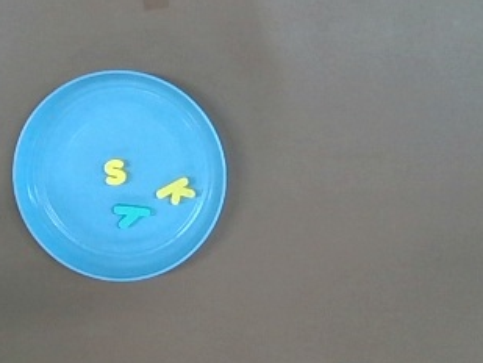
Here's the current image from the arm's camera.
The true width of the blue plate at (121,163) is 20cm.
Along the camera's viewing axis, the blue plate at (121,163) is 58cm out.
